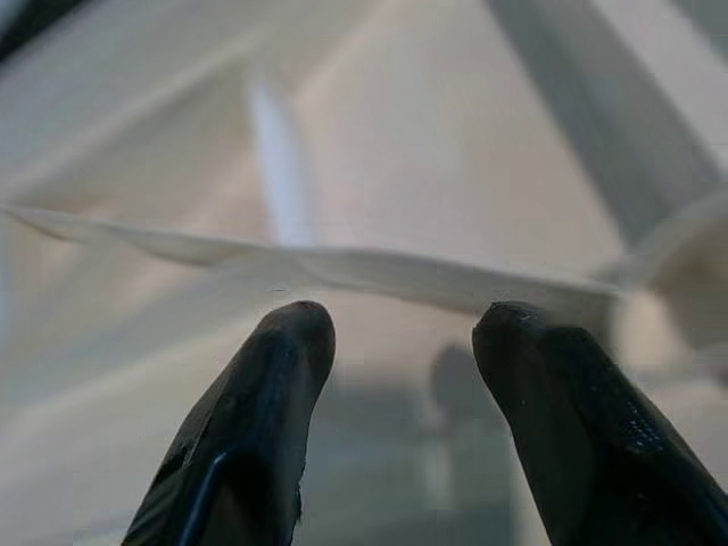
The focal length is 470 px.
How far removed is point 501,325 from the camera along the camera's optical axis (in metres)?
0.09

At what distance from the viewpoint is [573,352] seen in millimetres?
71

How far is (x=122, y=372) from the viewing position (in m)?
0.16

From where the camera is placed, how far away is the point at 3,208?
22.4 cm

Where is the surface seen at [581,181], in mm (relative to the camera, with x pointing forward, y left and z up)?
(129, -60, 25)

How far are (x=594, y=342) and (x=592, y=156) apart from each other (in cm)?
7.7

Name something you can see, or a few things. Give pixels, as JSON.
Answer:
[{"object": "thin rib", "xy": [342, 267]}]

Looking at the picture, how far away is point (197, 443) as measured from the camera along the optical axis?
0.06 metres

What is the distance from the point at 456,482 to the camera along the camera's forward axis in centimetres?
10.8

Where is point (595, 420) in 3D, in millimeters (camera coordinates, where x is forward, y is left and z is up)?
(62, -31, -20)

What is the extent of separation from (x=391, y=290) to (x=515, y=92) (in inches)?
3.12

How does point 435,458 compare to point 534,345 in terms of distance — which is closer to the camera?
point 534,345

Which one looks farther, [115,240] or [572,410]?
[115,240]

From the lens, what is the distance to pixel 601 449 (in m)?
0.06

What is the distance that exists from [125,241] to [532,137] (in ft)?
0.51

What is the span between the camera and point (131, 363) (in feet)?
0.53

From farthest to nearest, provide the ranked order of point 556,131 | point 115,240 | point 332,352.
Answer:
point 115,240, point 556,131, point 332,352

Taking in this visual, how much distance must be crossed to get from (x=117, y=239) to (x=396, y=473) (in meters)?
0.14
